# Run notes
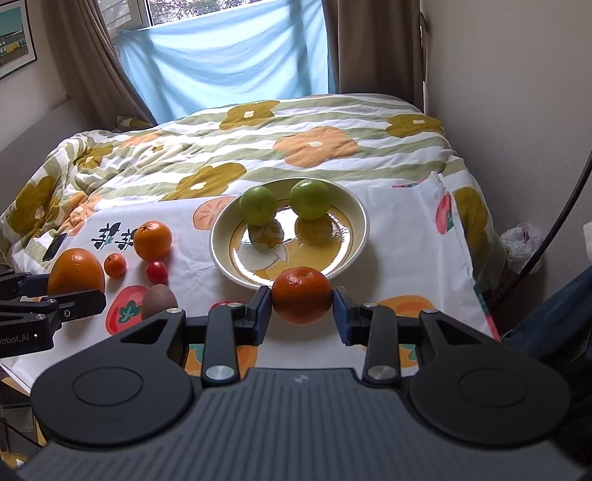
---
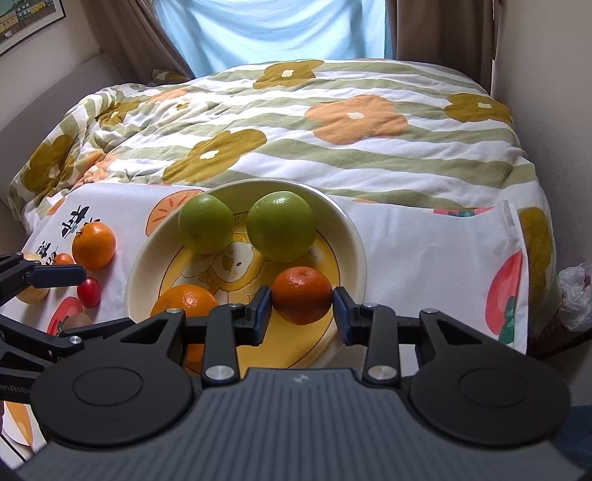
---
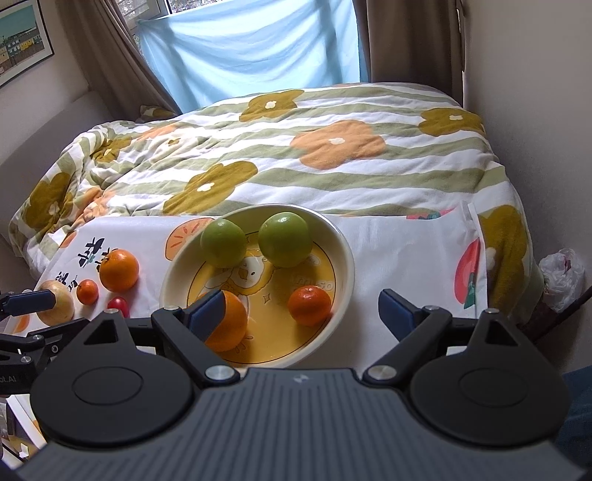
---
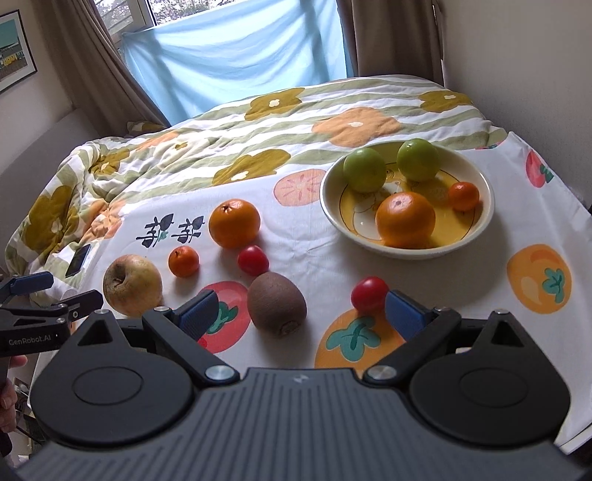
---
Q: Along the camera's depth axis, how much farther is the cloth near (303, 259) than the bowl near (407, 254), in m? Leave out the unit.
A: 0.07
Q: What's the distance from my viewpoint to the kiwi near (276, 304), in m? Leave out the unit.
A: 0.22
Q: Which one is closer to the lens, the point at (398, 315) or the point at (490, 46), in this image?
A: point at (398, 315)
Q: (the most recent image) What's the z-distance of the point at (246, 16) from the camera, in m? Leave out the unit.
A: 1.19
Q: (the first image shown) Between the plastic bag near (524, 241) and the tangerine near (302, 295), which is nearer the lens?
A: tangerine
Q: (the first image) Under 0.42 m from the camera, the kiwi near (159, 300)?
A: Yes.
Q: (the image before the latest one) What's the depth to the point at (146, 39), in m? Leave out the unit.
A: 1.24
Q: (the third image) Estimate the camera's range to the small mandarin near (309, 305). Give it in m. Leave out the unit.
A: 0.22
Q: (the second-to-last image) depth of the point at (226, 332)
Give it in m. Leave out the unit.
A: 0.20
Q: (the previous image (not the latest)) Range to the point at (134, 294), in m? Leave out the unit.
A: 0.31
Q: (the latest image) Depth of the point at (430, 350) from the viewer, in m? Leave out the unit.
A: 0.07
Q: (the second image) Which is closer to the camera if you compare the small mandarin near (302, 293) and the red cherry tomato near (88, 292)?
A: small mandarin
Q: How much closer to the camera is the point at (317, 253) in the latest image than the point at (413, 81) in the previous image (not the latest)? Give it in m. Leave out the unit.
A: 0.87
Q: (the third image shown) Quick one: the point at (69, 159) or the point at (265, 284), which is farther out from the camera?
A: point at (69, 159)
